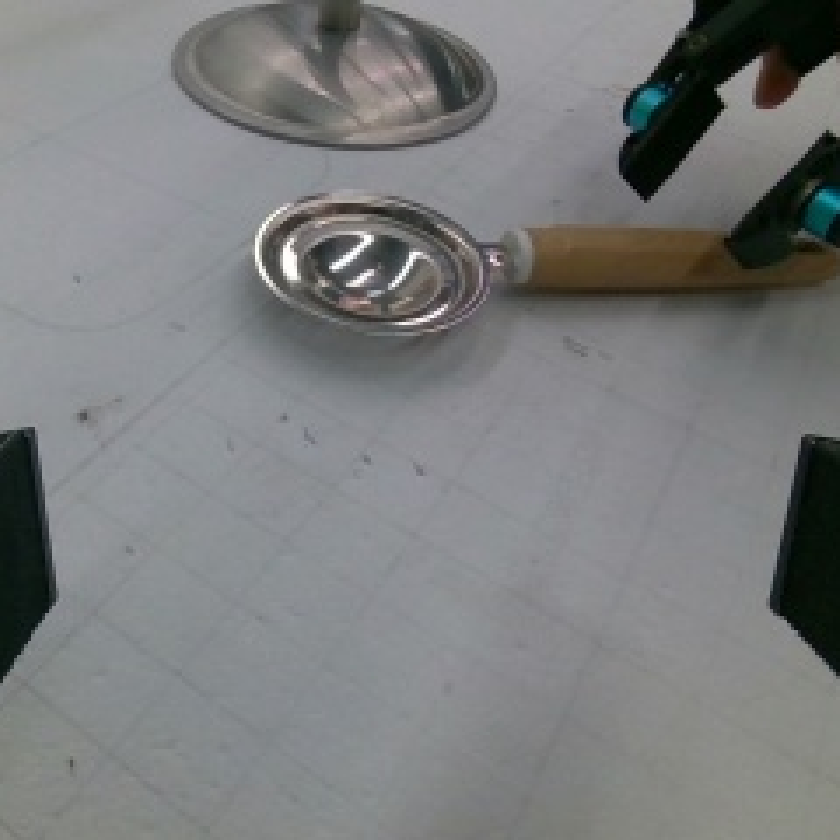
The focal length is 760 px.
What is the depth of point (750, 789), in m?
0.151
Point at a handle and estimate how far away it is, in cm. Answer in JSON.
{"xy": [565, 257], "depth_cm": 24.0}
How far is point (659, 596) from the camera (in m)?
0.179
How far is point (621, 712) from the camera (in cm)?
15.9
